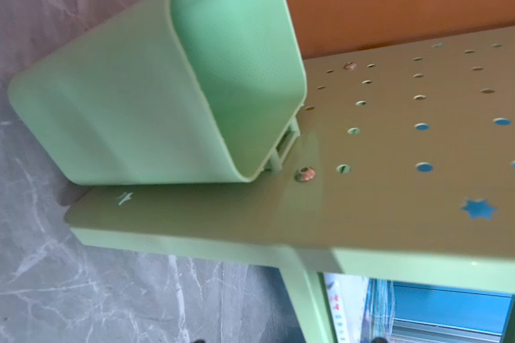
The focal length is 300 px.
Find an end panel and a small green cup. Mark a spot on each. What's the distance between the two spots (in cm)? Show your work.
End panel: at (476, 209), depth ≈ 9.2 cm
Small green cup: at (159, 84), depth ≈ 8.9 cm
Offset in the image plane ≈ 10.2 cm
Depth offset = 9.2 - 8.9 = 0.3 cm
Straight-line distance = √(offset in the image plane² + depth offset²) = √(10.2² + 0.3²) = 10.2 cm
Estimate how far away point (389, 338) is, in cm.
31.4
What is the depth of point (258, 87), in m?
0.166
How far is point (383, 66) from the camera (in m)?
0.205
